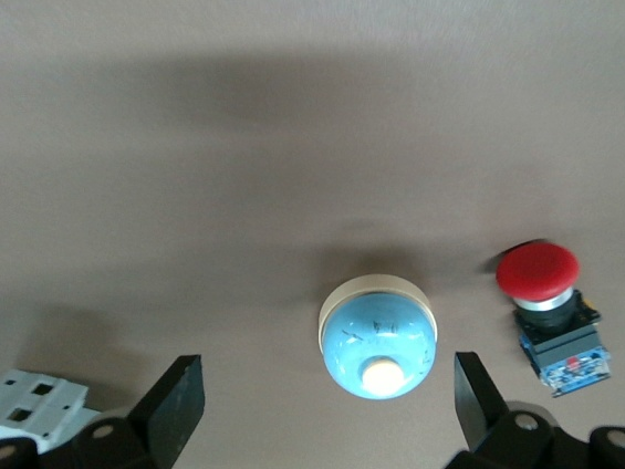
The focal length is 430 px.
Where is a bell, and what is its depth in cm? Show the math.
Pixel: (377, 343)
Opposite edges: (377, 274), (377, 399)
Span in pixels = 399 − 274 = 125 px
True span ≈ 6.1 cm
Depth = focal length × true span ÷ span in pixels = 430 × 6.1 ÷ 125 = 21.0 cm
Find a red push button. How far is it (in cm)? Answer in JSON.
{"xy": [551, 320], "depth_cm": 20.7}
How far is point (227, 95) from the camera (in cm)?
19.1
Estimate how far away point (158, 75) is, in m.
0.19
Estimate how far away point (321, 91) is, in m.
0.19
